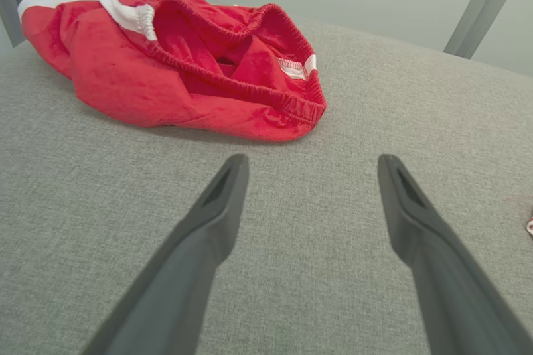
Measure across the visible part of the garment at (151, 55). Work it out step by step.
Real span ≈ 22.8 cm
Edge pixels: (29, 41), (317, 75)
Span in the image = √((317 - 29)² + (75 - 41)²) = 290 px
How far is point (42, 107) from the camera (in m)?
0.236
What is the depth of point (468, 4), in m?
0.698
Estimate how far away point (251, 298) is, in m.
0.175
